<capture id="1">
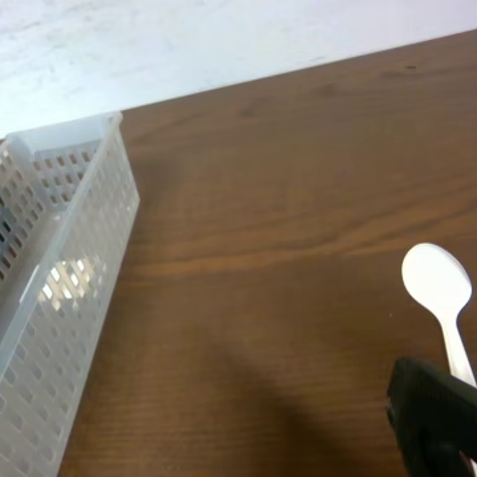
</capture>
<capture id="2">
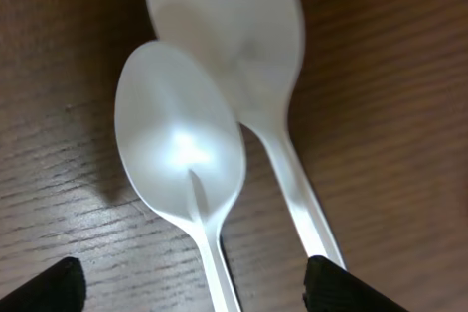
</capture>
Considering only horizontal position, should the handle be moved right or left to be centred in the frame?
left
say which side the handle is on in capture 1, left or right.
right
